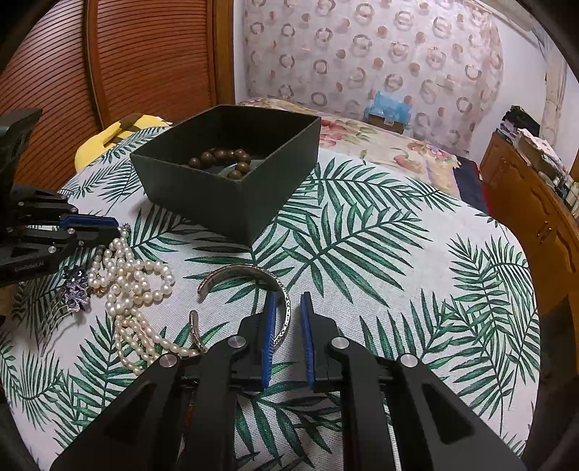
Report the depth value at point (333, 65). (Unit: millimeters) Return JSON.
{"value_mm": 1399}
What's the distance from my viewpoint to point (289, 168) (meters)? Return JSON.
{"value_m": 0.161}
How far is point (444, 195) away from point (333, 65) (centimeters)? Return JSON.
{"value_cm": 189.0}
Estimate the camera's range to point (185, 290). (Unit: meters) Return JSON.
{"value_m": 0.133}
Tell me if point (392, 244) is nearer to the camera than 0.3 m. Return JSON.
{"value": true}
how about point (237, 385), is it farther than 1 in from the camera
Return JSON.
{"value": true}
